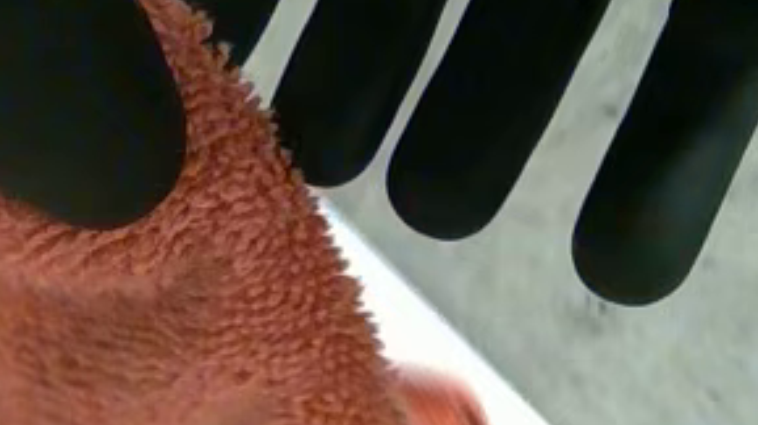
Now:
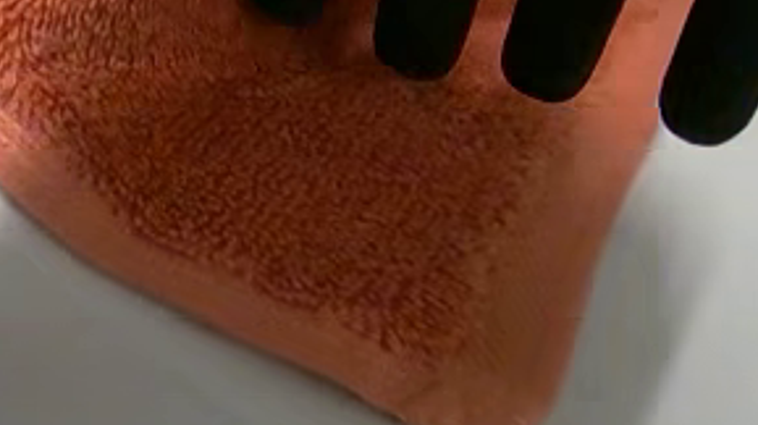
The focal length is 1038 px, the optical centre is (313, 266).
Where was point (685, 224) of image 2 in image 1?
out of view
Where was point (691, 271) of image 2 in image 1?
out of view
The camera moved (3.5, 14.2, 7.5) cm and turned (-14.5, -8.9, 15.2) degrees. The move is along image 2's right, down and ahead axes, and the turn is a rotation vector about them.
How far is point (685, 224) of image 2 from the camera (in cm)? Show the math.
Match in image 1: out of view, so can't triangulate
Depth by eye: about 18.3 cm
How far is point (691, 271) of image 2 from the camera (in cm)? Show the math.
Match in image 1: out of view, so can't triangulate
Depth by eye: about 17.2 cm
